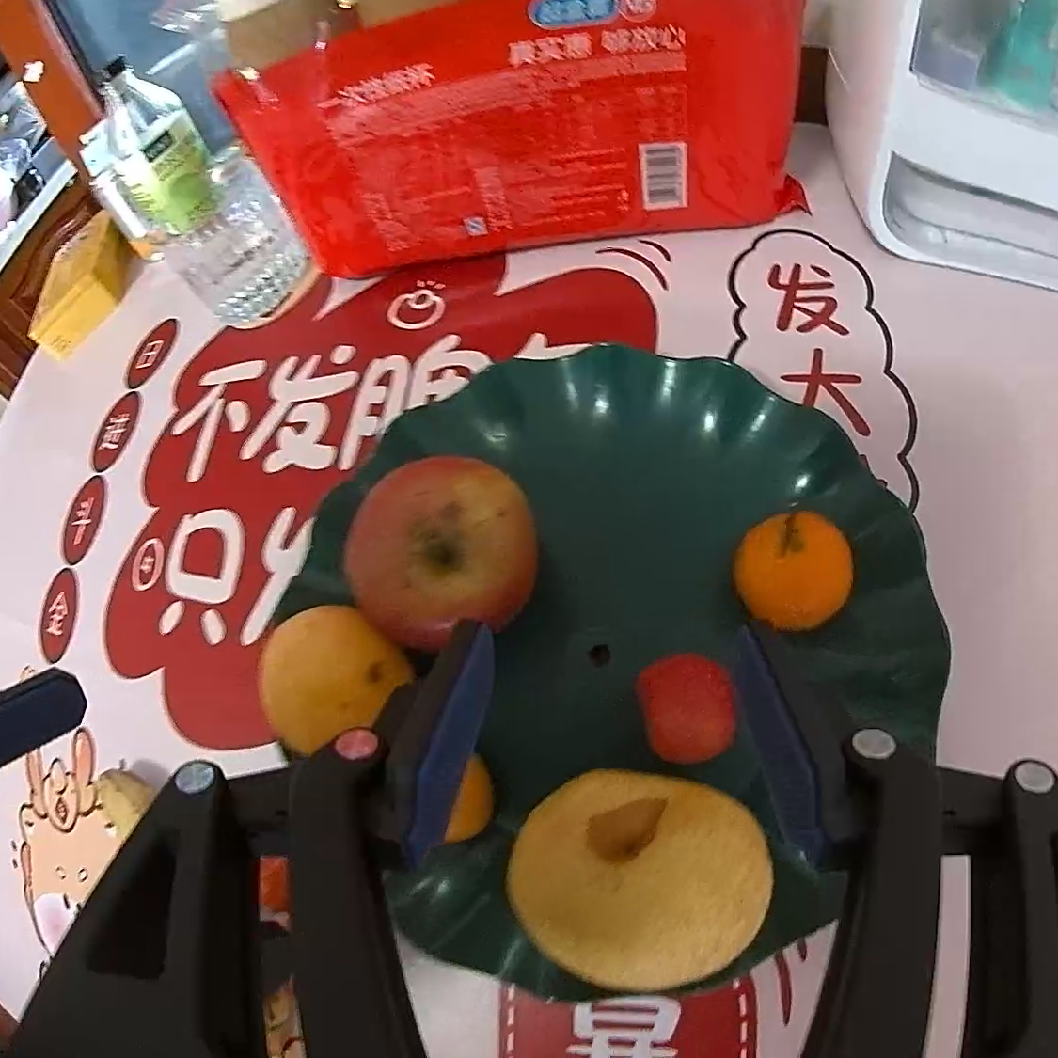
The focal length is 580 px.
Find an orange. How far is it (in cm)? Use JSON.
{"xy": [790, 559], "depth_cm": 17.4}
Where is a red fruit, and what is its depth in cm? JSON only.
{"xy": [686, 695], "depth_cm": 15.8}
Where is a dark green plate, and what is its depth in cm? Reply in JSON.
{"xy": [644, 461], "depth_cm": 22.1}
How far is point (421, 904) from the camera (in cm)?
14.8
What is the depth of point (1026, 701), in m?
0.172
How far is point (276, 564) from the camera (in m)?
0.231
